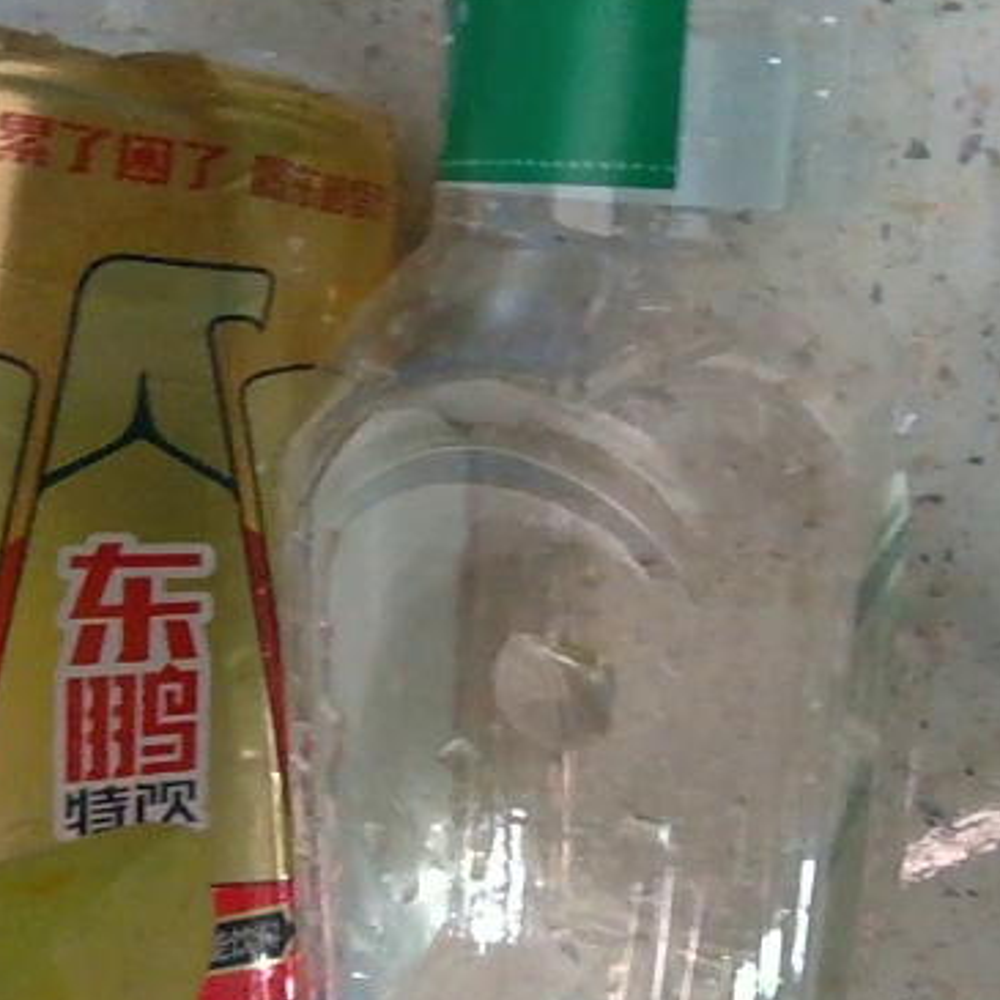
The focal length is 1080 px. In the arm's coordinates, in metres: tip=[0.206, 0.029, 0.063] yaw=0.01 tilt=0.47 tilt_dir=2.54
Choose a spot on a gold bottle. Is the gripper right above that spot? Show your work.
Gold bottle: at (53, 442)
Where the gripper would land: (806, 658)
Error right in the picture ~ -0.060 m
Error up in the picture ~ 0.036 m
Picture right, in the arm's axes = (cos(yaw), sin(yaw)) = (cos(0.01), sin(0.01)) = (1.000, 0.010)
Picture up, in the arm's axes = (-sin(yaw), cos(yaw)) = (-0.010, 1.000)
Move = error right * picture right + error up * picture up = -0.060 * (1.000, 0.010) + 0.036 * (-0.010, 1.000) = (-0.060, 0.035) m
New position = tip + move = (0.206, 0.029) + (-0.060, 0.035) = (0.146, 0.064) m
Length of the move = sqrt((-0.060)**2 + 0.035**2) = 0.069 m
Lined up (within 0.02 m)? 0.069 >= 0.02, so no
